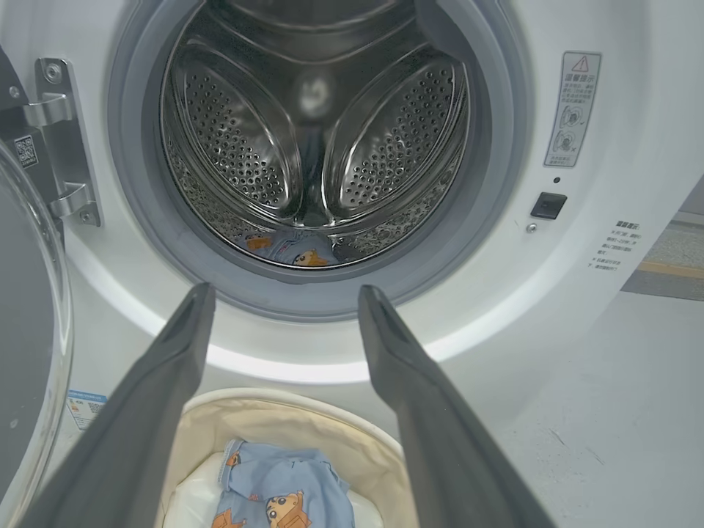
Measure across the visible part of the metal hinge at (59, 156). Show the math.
Real size ~ 12.1 cm
Opposite edges: (40, 58), (71, 214)
Apparent size = sqrt((71 - 40)**2 + (214 - 58)**2) = 159 px
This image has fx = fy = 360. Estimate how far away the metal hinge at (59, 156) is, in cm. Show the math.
Distance = focal length * real size / apparent size = 360 * 12.1 / 159 = 27.4 cm
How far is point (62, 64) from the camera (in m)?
0.258
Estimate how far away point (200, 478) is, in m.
0.420
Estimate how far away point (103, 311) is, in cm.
38.3
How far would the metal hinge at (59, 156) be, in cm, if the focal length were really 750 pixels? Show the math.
Distance = focal length * real size / apparent size = 750 * 12.1 / 159 = 57.1 cm
